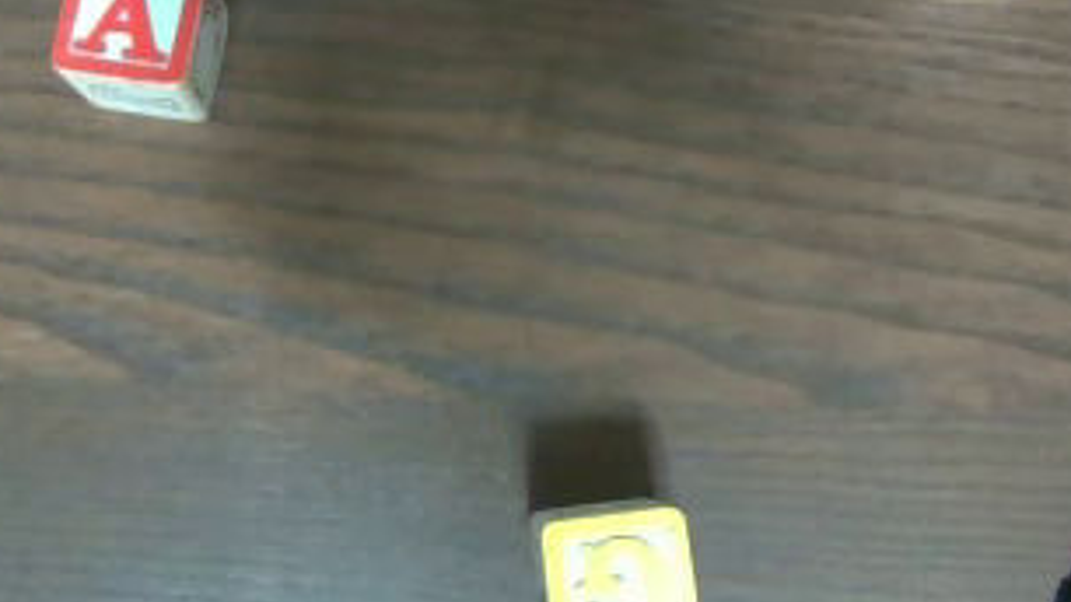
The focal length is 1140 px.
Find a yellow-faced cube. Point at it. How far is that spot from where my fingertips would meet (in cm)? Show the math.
Where the fingertips would meet: pixel (476, 598), depth ≈ 9.5 cm
Yellow-faced cube: pixel (607, 547), depth ≈ 23.2 cm
Forward = object depth − fingertip depth = 23.2 − 9.5 = 13.7 cm
Right of the fingertips ≈ 2.5 cm
Down from the fingertips ≈ 3.8 cm
Straight-line distance = √(forward² + right² + down²) = √(13.7² + 2.5² + 3.8²) = 14.4 cm
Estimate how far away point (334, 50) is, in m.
0.282
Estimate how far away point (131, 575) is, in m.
0.255
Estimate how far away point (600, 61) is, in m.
0.285
